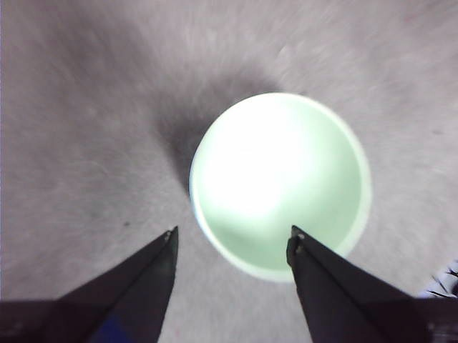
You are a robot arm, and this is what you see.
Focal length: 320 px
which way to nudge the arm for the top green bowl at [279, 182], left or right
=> Right.
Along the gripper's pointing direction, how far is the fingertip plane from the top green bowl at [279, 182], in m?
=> 0.190 m.
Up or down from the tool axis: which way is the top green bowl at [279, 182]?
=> Down.
